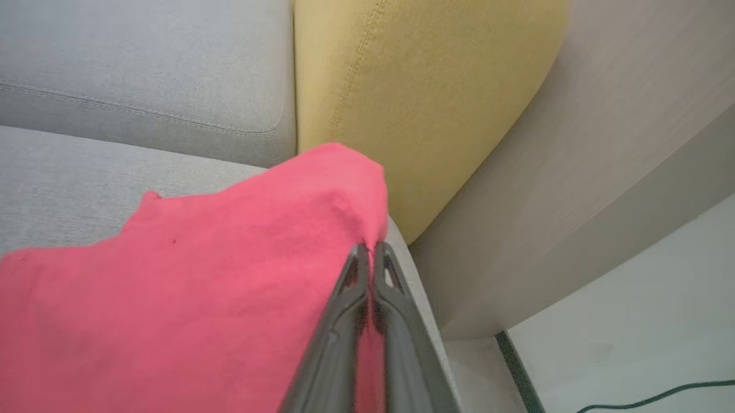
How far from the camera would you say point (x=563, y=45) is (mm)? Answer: 432
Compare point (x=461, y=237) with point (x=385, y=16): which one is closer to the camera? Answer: point (x=385, y=16)
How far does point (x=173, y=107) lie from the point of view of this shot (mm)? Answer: 389
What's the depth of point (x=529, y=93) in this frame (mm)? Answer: 432
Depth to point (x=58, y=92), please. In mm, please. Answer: 328
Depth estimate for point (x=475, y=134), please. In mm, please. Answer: 453
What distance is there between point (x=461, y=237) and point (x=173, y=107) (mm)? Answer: 549
